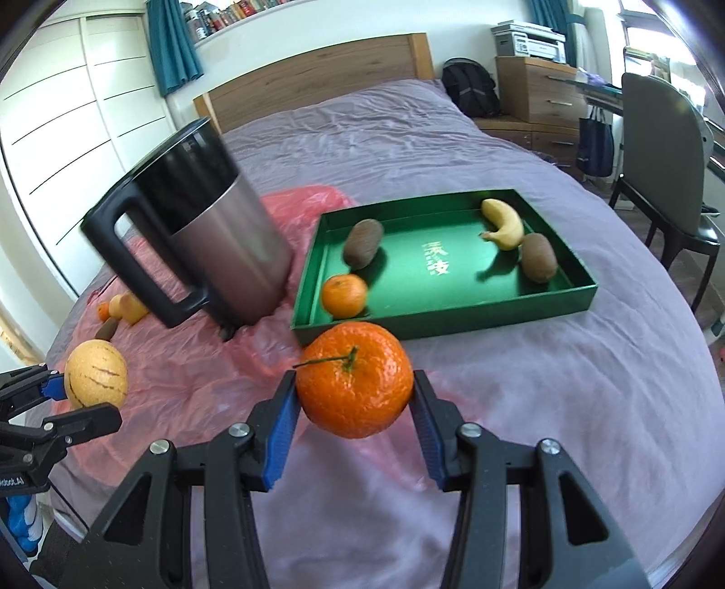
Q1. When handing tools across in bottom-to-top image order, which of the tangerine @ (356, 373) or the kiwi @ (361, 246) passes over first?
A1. the tangerine

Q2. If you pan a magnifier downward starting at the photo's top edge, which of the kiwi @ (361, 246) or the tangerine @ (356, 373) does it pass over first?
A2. the kiwi

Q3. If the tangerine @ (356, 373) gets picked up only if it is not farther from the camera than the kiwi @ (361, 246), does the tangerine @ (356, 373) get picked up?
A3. yes

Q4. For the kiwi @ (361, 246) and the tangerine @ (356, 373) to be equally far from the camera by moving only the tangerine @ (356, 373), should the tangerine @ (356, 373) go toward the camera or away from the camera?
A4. away from the camera

